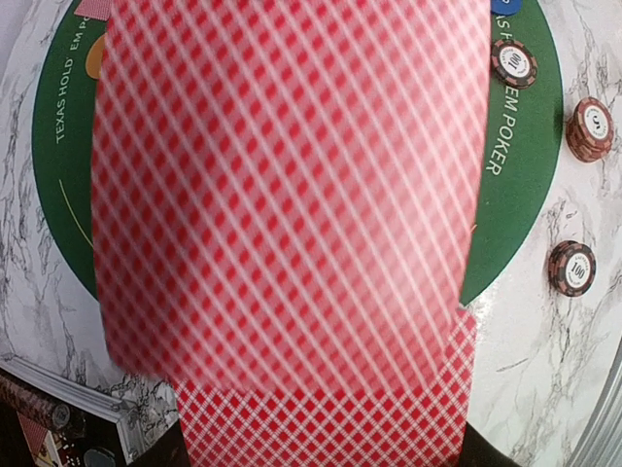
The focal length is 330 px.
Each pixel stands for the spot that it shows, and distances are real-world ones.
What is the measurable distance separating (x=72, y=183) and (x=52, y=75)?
12.7cm

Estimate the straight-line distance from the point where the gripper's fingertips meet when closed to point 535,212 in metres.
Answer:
0.203

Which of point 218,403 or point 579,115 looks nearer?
point 218,403

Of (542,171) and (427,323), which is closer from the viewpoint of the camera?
(427,323)

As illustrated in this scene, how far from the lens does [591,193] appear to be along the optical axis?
0.195m

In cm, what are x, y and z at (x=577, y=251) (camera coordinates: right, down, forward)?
(19.0, 0.8, 18.7)

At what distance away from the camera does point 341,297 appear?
5.4cm

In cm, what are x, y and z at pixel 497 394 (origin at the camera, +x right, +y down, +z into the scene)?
(14.1, 12.1, 21.2)

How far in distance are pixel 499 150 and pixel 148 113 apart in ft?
0.725

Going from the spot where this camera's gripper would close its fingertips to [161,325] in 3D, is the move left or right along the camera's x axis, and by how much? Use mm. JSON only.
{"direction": "left", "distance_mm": 31}

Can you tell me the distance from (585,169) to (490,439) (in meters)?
0.233

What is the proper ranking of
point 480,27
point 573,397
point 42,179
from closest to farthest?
point 480,27
point 573,397
point 42,179

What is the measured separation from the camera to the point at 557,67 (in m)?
0.189

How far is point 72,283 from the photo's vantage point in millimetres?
237

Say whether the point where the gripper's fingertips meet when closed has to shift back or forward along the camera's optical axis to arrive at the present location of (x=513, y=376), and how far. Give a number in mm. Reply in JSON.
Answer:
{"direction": "forward", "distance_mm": 117}

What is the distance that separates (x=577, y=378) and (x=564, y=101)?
231 mm

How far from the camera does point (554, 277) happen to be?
0.640ft

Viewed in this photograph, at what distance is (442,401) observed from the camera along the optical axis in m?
0.057

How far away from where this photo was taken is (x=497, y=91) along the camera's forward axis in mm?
196

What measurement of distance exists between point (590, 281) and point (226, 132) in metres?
0.265

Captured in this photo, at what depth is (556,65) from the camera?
0.619ft

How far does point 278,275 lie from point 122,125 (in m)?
0.038

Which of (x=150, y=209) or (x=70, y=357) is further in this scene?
(x=70, y=357)

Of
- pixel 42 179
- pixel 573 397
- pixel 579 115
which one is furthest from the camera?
pixel 42 179

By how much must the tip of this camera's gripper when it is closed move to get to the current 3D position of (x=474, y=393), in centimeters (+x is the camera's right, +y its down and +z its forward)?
(12.0, 6.4, 12.0)

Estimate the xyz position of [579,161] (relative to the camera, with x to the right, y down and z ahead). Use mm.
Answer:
(205, -61, 195)

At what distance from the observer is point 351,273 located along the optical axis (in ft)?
0.175
